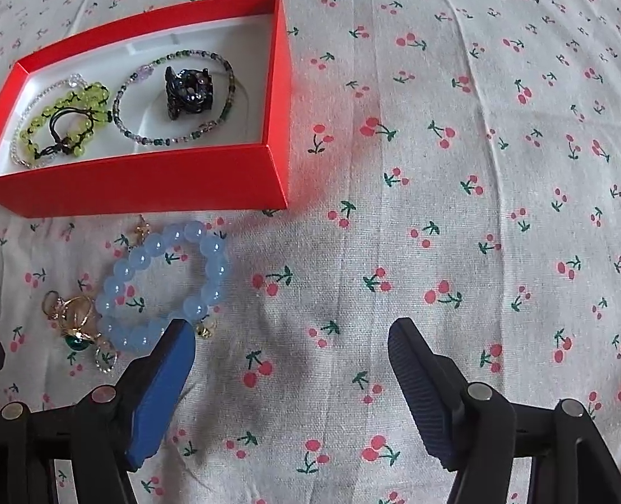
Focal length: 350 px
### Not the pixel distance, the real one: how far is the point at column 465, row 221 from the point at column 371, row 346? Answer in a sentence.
That's roughly 7.5 cm.

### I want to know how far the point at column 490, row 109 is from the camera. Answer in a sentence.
I'd say 16.7 cm.

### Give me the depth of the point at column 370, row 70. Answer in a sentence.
I'd estimate 17.6 cm.

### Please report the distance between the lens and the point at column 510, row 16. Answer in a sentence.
I'd estimate 18.4 cm.

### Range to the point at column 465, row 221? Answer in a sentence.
The point at column 465, row 221 sits about 15.6 cm away.

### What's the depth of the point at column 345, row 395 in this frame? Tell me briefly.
Approximately 13.9 cm.

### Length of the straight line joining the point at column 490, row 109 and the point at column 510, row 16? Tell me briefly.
roughly 11.0 cm

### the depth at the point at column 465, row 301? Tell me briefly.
Maybe 14.9 cm.

